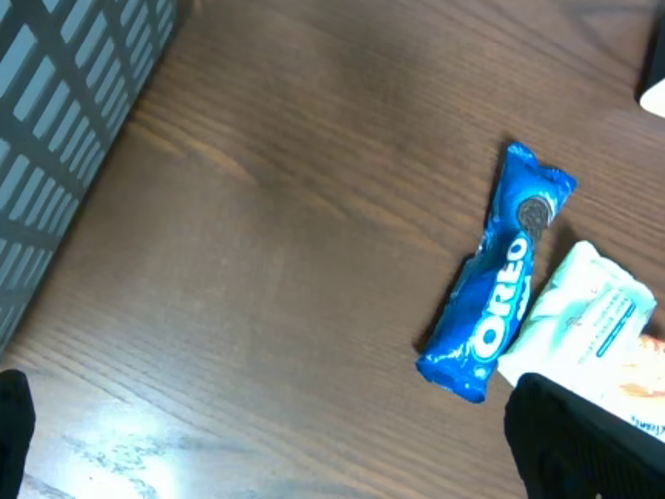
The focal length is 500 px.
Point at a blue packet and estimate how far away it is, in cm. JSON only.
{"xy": [484, 313], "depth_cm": 34.1}
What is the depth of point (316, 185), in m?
0.39
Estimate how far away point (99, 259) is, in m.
0.37
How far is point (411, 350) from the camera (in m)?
0.37
